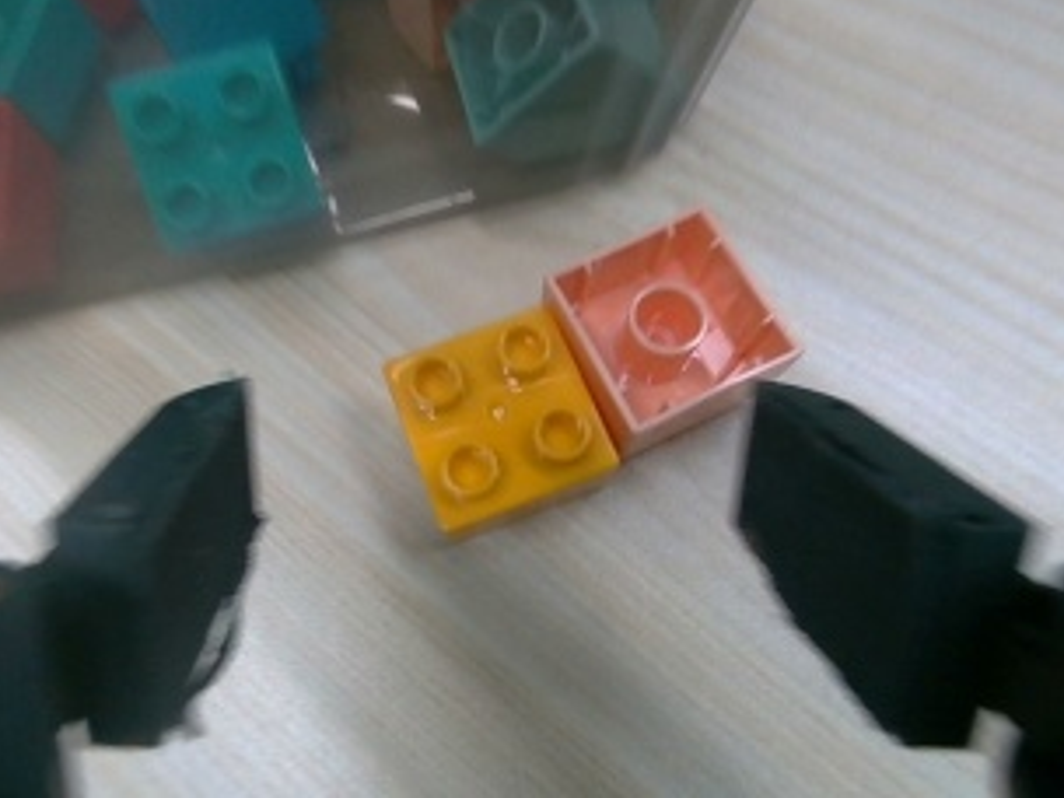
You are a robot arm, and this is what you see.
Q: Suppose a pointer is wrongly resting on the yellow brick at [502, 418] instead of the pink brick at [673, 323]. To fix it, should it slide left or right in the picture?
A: Right
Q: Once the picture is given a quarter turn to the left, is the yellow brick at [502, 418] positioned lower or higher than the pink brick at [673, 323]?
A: Lower
